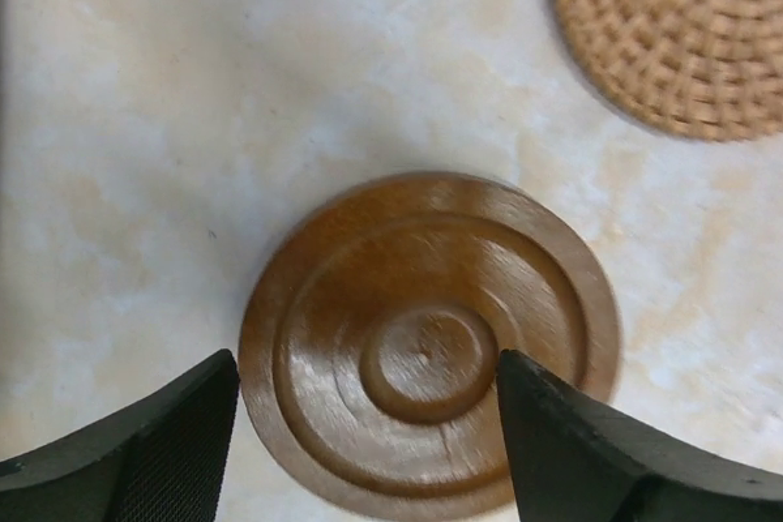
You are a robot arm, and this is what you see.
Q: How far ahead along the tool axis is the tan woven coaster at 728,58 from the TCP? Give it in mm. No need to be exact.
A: 55
